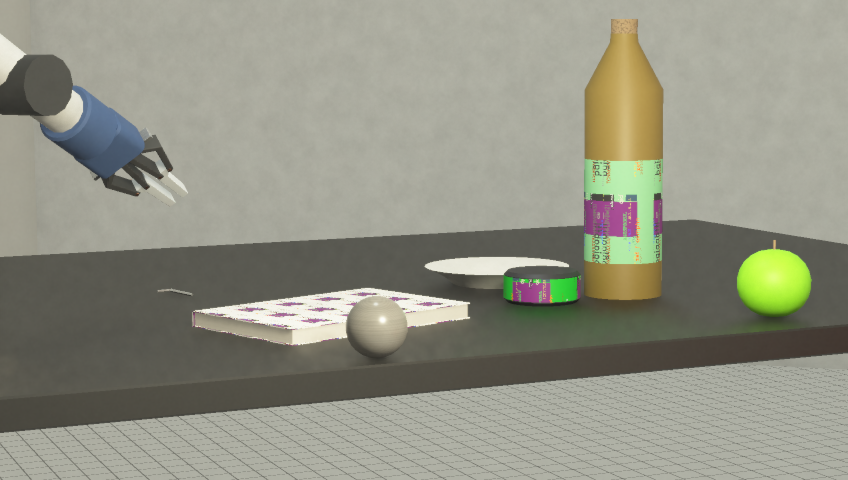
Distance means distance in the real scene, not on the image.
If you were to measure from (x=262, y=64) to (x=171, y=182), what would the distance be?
3.31m

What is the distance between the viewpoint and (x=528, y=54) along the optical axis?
16.774 feet

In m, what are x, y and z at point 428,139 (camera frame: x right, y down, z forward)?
(0.014, -0.304, 5.237)

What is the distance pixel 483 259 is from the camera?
214.9 centimetres

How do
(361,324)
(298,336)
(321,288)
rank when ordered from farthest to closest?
(321,288)
(298,336)
(361,324)

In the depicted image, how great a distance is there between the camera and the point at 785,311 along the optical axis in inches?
70.03

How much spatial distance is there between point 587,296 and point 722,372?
3.02m

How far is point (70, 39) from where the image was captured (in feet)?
18.29

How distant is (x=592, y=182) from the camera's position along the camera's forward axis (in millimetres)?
1935

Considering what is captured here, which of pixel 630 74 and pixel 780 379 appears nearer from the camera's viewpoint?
pixel 630 74

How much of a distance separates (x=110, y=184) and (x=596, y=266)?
58.6 centimetres

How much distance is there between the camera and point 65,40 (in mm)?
5579

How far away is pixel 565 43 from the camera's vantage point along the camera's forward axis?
507.5 centimetres

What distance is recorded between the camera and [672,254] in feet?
7.69

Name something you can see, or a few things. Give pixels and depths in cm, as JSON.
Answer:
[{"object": "plate", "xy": [484, 269], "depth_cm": 213.0}, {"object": "can", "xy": [542, 285], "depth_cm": 187.8}]

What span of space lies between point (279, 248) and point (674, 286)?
647 millimetres

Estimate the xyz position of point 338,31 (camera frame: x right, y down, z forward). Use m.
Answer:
(-0.261, -0.637, 5.288)

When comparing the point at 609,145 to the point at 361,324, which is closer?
the point at 361,324
